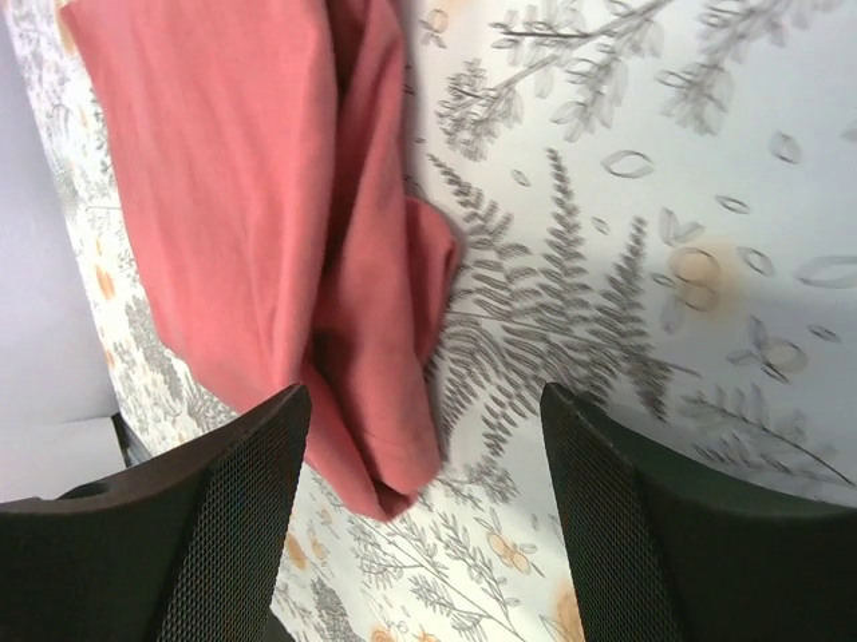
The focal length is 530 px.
Are the gripper fingertips closer than 0.1 m to the red fabric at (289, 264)? (Y/N)
Answer:
Y.
